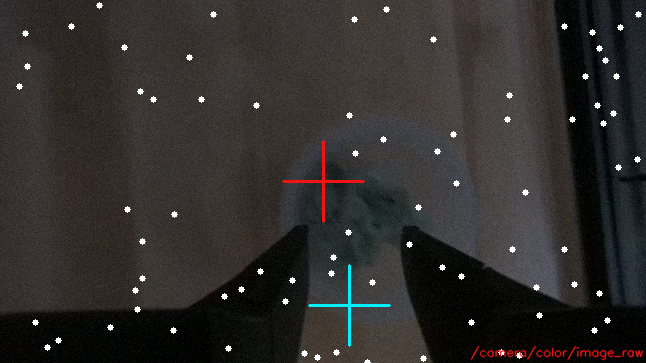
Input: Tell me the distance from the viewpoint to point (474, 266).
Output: about 7.6 cm
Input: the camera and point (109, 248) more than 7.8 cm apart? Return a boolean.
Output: true
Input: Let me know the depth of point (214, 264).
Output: about 19.9 cm
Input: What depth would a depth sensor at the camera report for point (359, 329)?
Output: about 21.7 cm
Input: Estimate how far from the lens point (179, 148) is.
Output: about 19.8 cm
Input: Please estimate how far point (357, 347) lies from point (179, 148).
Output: about 17.1 cm
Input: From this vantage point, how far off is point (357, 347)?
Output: about 21.6 cm
